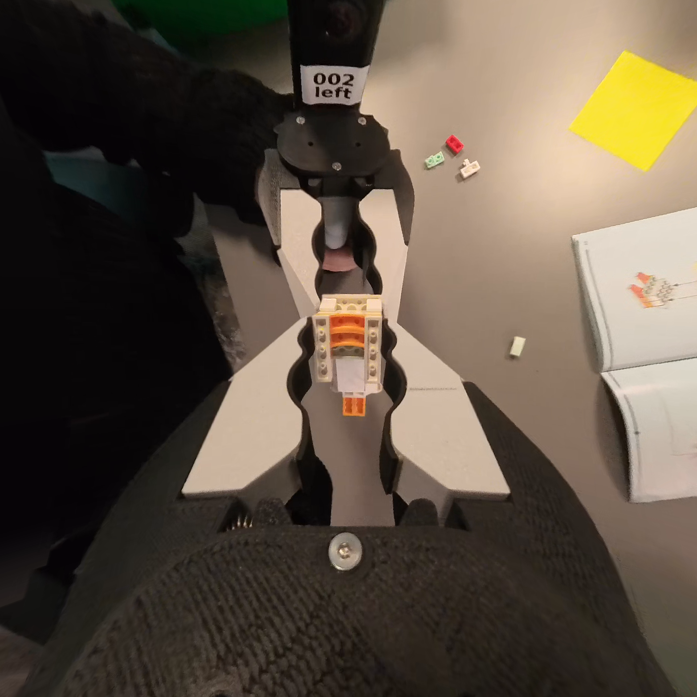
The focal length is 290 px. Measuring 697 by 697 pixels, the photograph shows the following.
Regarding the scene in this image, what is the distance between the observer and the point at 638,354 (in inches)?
10.07

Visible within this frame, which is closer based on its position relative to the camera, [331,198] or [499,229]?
[331,198]

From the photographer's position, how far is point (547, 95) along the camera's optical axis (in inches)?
10.61

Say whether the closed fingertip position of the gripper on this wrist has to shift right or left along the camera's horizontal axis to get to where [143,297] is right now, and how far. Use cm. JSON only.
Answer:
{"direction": "left", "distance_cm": 19.7}

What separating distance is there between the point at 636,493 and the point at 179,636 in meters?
0.36

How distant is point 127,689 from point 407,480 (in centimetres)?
5.5

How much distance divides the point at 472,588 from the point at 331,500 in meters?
0.29

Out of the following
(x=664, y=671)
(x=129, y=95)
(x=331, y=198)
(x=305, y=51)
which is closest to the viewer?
(x=305, y=51)

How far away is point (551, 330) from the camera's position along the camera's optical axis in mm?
273

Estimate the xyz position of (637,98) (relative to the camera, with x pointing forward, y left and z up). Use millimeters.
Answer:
(259, -256, 221)

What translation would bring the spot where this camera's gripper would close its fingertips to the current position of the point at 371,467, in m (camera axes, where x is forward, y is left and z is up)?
(0.146, -0.024, -0.135)

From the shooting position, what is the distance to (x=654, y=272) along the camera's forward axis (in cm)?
25.5

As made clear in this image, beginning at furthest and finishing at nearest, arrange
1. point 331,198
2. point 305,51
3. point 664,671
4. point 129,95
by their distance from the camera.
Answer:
1. point 664,671
2. point 129,95
3. point 331,198
4. point 305,51

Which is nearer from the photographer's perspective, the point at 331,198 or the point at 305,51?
the point at 305,51

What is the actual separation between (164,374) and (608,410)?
0.43 metres

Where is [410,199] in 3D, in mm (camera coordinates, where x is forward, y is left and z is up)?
(186, -39, 94)

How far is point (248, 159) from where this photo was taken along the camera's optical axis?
9.65 inches

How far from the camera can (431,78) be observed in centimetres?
28.4

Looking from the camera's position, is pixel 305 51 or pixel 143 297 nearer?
pixel 305 51

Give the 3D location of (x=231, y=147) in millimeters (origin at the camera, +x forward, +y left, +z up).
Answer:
(244, 97, 168)

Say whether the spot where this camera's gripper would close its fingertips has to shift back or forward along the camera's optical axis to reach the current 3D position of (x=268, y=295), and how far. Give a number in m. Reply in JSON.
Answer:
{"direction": "forward", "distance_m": 0.160}

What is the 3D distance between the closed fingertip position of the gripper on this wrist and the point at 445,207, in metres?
0.20

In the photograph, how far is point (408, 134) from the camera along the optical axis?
11.35 inches

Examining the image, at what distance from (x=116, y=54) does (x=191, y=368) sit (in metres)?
0.28

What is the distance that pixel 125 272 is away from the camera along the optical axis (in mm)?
267

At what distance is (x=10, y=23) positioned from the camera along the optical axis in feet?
0.67

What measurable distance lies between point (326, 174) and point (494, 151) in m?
0.20
